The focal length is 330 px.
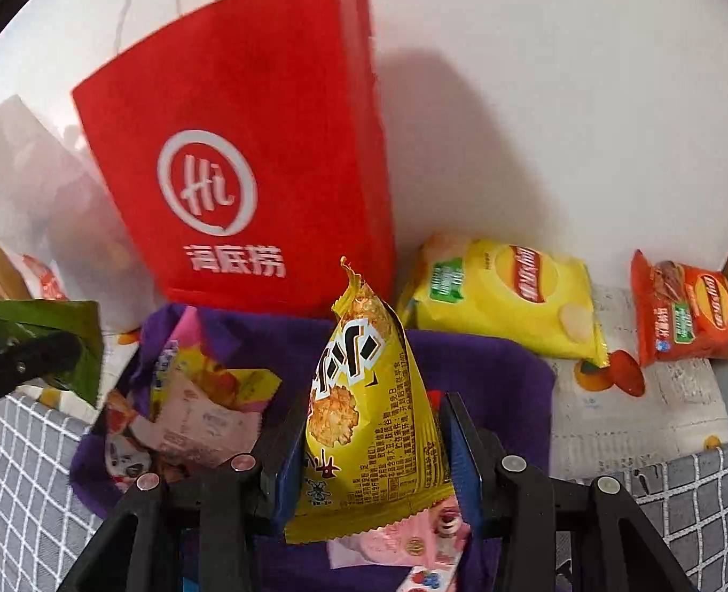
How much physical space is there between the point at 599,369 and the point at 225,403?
1.016 ft

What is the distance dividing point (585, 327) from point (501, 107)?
0.201 metres

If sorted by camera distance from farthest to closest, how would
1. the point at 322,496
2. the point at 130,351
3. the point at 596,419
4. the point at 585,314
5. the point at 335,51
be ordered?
the point at 130,351
the point at 585,314
the point at 596,419
the point at 335,51
the point at 322,496

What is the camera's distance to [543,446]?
168 millimetres

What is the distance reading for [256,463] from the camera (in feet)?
0.238

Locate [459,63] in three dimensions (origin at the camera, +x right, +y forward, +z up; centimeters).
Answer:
(7.4, 21.3, 19.2)

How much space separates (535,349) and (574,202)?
0.512ft

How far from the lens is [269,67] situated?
132 millimetres

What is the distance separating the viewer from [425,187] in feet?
0.972

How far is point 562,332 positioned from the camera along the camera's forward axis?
0.761ft

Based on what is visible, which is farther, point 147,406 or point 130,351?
point 130,351

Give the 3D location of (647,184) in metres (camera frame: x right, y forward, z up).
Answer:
(0.284, 0.226, 0.121)

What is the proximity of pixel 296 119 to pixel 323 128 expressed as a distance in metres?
0.016

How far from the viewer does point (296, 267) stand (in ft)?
0.757

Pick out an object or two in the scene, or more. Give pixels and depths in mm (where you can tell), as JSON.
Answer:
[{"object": "green packet", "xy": [60, 327]}, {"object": "yellow chip bag", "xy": [506, 295], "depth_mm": 249}, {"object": "orange chip bag", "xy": [688, 311]}, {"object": "yellow snack packet", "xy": [367, 423], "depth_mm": 81}, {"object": "red Hi bag", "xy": [244, 167], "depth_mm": 181}, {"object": "purple cloth", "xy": [495, 375], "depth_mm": 218}]

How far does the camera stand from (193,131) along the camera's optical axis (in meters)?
0.167

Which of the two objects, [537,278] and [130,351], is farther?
[130,351]

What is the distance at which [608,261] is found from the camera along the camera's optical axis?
11.56 inches
